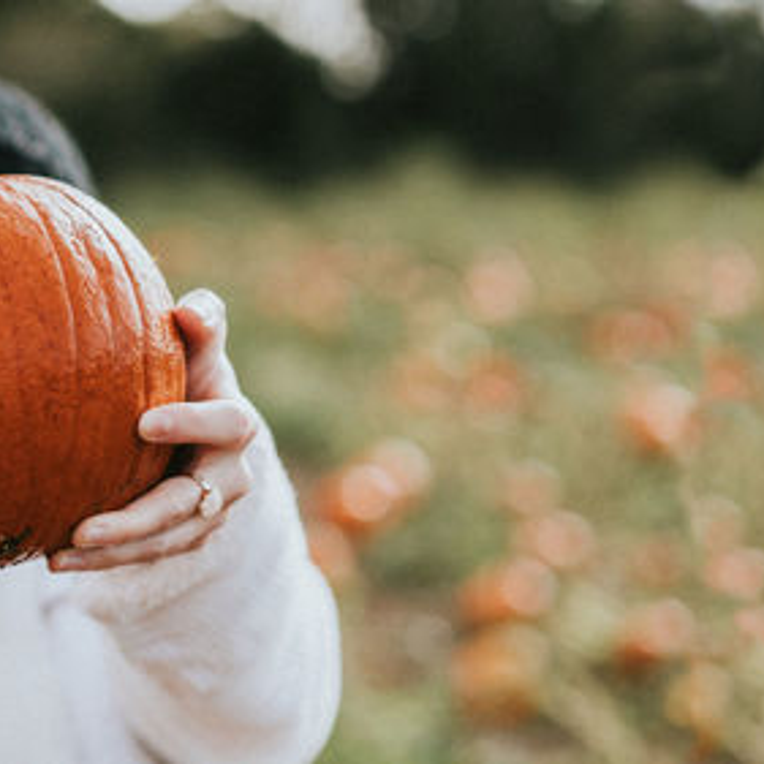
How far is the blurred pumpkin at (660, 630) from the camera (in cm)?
314.6
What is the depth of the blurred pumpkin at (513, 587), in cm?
336.5
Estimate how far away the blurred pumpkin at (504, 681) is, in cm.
309.4
